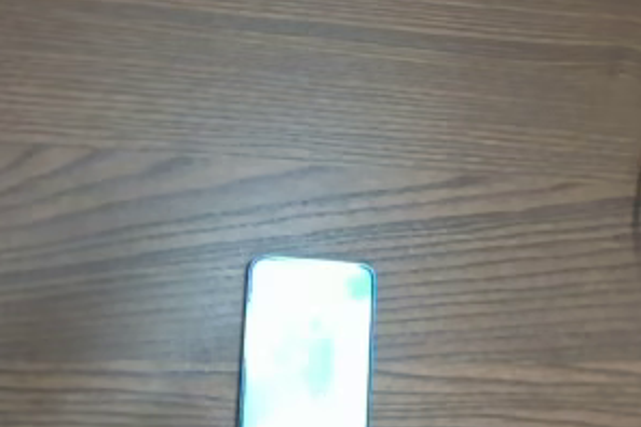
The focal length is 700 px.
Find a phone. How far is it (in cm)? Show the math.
Pixel: (311, 296)
Edge pixels: (240, 398), (367, 404)
Size in pixels = sqrt((367 - 240)^2 + (404 - 398)^2) = 127 px
Actual size: about 7.4 cm
Depth = focal length * actual size / size in pixels = 700 * 7.4 / 127 = 40.8 cm
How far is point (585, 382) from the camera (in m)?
0.452
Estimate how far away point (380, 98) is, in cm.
44.8
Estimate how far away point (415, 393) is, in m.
0.425
